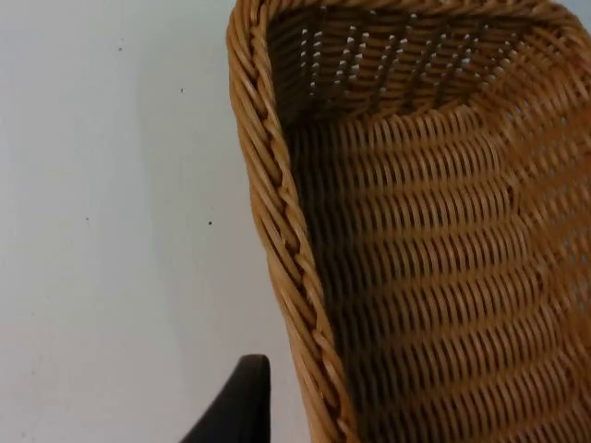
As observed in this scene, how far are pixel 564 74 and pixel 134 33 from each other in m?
0.21

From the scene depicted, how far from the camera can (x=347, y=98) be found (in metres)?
0.29

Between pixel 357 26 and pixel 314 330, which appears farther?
pixel 357 26

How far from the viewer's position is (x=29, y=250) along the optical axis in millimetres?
227

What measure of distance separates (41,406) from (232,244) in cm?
10.0

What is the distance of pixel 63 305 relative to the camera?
0.737 ft

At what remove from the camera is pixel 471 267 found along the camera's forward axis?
292 millimetres

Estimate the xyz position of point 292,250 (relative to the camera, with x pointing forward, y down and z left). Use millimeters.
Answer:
(191, 6, 2)

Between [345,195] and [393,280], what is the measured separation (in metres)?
0.05

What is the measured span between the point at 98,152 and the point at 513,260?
215 mm

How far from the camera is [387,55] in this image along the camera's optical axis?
274mm

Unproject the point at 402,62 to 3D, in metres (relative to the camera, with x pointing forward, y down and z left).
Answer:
(0.281, -0.084, -0.051)

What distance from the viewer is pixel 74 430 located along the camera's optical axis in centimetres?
21.1

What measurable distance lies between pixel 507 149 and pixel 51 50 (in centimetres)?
23.9

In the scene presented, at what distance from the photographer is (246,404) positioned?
0.299 feet

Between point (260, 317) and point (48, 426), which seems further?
point (260, 317)

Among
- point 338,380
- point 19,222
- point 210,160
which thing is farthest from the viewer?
point 210,160

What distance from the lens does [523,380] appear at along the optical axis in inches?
11.04

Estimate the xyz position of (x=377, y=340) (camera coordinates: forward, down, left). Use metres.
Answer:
(0.261, 0.050, -0.036)

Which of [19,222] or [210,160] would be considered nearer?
[19,222]

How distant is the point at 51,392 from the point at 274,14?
16.9cm

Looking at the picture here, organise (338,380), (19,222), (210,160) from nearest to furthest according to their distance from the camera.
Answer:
(338,380)
(19,222)
(210,160)

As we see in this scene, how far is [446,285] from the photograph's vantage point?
0.28 metres
